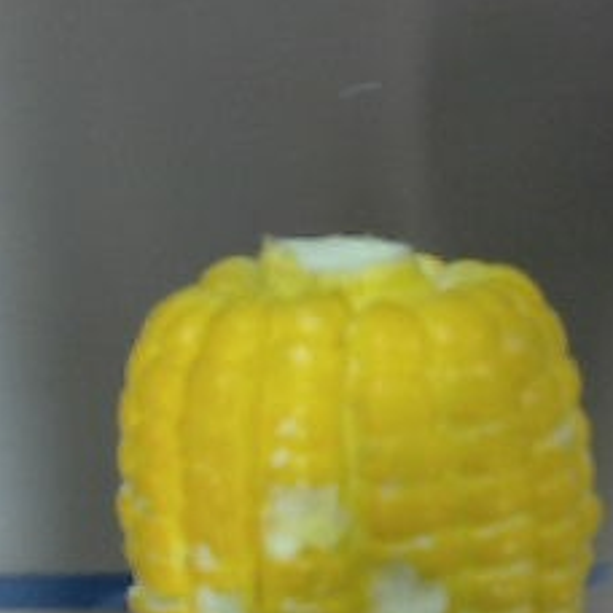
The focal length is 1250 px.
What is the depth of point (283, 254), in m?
0.133
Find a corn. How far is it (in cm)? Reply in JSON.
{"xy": [356, 506], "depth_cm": 11.3}
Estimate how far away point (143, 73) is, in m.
0.297
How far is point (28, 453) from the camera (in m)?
0.314
